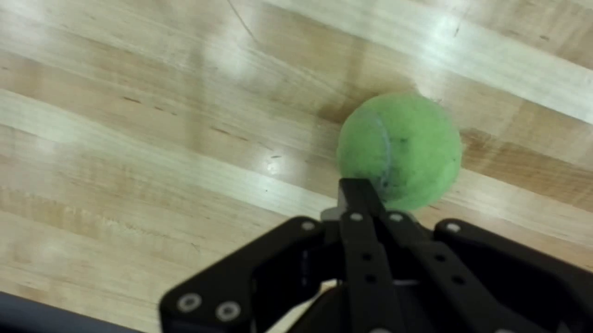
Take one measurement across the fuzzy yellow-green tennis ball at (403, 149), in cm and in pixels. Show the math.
Real size ≈ 6.1 cm
Edge pixels: (351, 114), (453, 183)
Apparent size = √((453 - 351)² + (183 - 114)²) = 123 px
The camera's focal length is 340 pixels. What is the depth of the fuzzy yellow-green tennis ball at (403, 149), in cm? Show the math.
Depth = focal length × real size / apparent size = 340 × 6.1 / 123 = 16.9 cm
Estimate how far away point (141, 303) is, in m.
0.30
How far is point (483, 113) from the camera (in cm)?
20.8
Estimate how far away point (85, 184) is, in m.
0.25
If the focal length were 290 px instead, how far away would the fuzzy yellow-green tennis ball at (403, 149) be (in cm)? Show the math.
Depth = focal length × real size / apparent size = 290 × 6.1 / 123 = 14.4 cm
